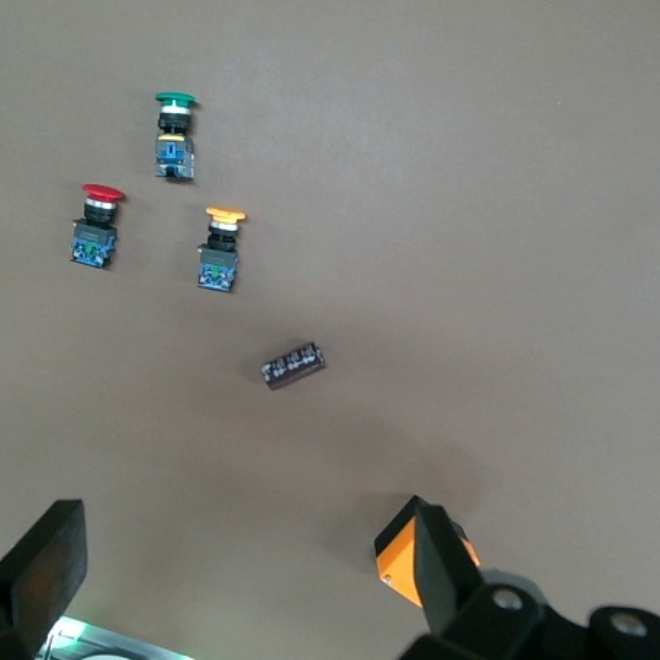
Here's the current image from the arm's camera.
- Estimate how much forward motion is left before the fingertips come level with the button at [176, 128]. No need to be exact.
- Around 0.39 m.
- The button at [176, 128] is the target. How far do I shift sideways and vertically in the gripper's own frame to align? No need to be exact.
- Left 0.09 m, up 0.19 m.
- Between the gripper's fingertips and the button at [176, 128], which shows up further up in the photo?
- The button at [176, 128].
